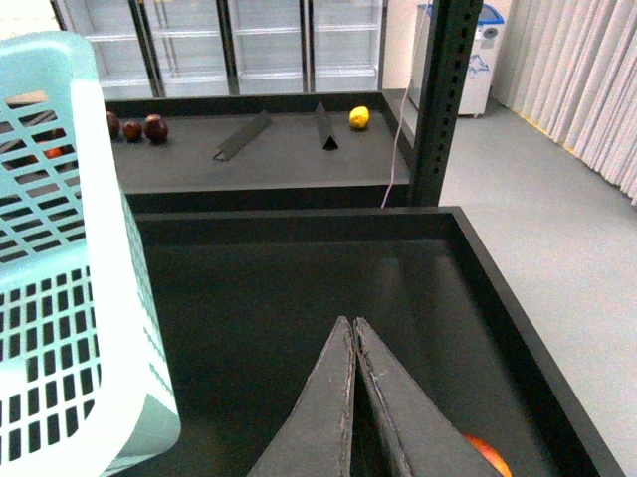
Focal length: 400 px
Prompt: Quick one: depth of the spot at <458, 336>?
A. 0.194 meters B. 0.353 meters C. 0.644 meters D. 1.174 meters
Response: C. 0.644 meters

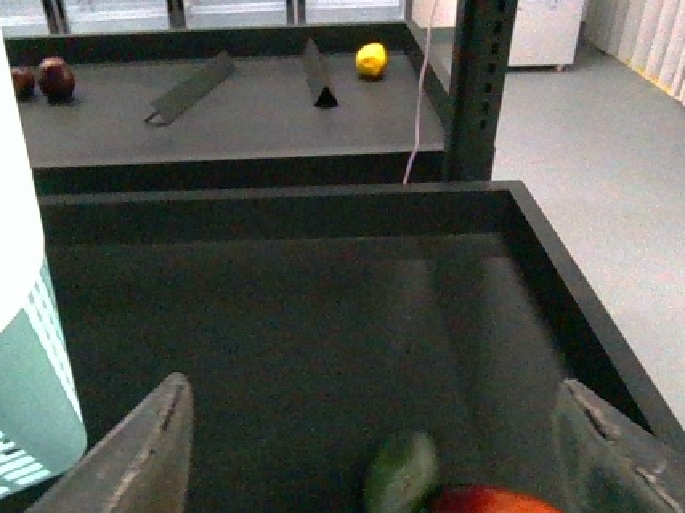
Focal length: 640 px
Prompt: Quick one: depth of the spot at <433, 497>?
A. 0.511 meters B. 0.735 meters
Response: A. 0.511 meters

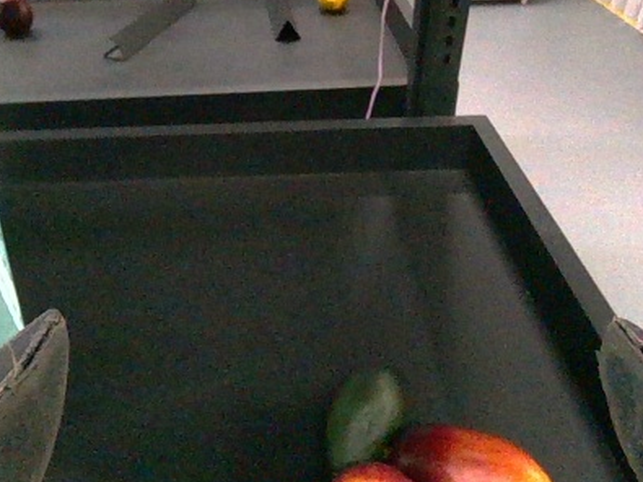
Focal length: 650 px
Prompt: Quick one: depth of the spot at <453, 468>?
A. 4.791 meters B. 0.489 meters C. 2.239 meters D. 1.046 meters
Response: B. 0.489 meters

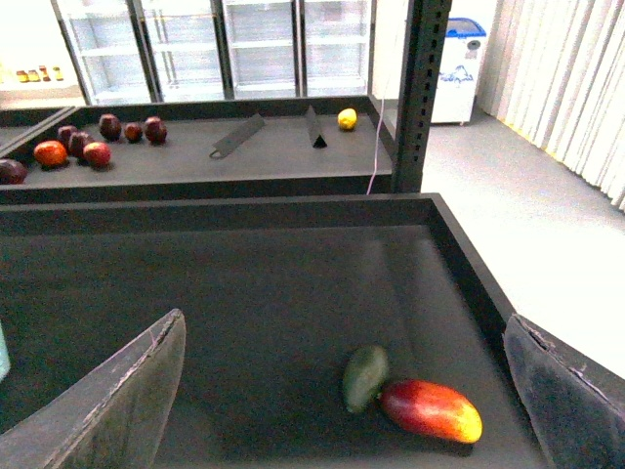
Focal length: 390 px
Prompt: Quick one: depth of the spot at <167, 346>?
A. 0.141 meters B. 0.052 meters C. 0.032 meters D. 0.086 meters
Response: D. 0.086 meters

